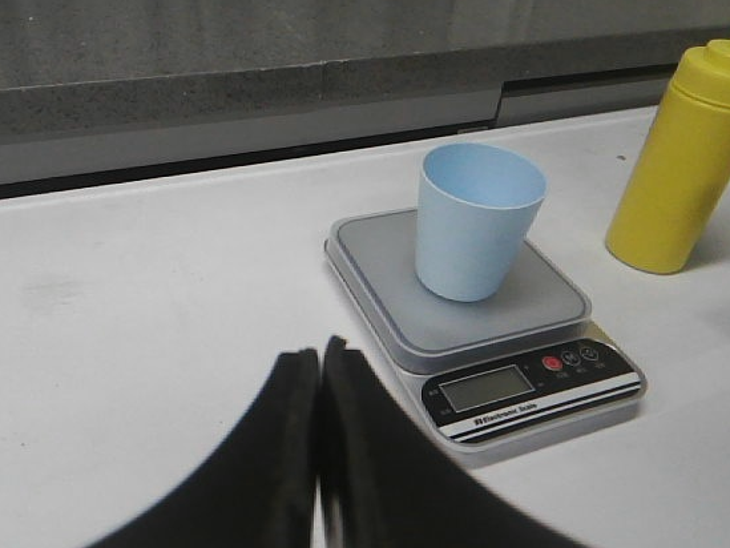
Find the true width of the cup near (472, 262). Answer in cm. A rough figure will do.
6 cm
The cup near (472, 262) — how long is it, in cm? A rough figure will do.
10 cm
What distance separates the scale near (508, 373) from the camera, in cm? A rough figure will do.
40 cm
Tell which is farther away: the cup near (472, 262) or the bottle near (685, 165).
The bottle
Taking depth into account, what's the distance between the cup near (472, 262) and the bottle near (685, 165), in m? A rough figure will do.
0.19 m
